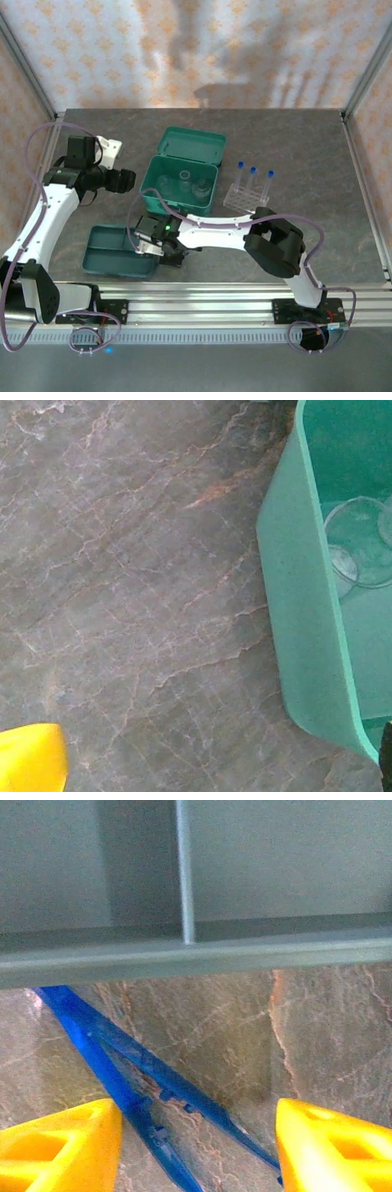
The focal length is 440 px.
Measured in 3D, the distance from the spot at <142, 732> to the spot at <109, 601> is 3.2 inches.
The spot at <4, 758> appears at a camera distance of 3.0 inches.
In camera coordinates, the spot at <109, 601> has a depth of 10.9 inches.
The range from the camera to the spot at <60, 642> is 10.6 inches.
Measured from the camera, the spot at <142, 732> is 10.3 inches away.
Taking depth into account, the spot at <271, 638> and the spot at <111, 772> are 4.8 inches apart.
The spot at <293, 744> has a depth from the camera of 10.4 inches.
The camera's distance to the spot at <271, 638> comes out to 10.8 inches.
